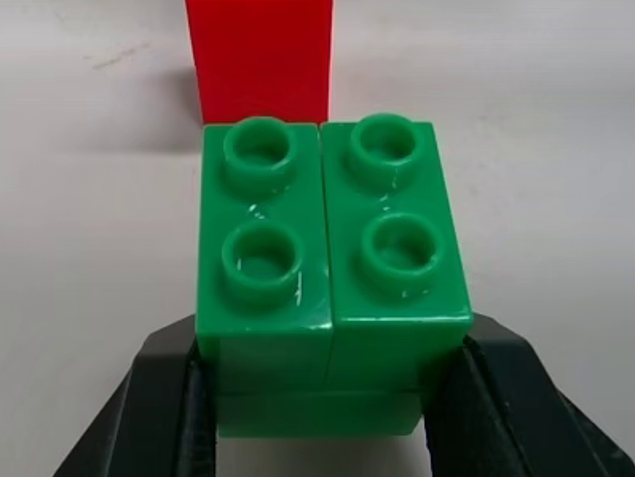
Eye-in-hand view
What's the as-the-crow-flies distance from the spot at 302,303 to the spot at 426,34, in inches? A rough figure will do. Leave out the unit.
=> 5
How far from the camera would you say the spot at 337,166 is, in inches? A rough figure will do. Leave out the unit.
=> 4
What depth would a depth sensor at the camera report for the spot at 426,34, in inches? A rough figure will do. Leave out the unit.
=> 7
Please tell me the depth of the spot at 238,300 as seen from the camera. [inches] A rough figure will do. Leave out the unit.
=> 3
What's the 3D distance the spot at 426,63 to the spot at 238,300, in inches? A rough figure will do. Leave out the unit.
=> 5
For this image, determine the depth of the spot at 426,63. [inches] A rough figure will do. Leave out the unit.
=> 7
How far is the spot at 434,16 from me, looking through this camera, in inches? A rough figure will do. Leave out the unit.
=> 7
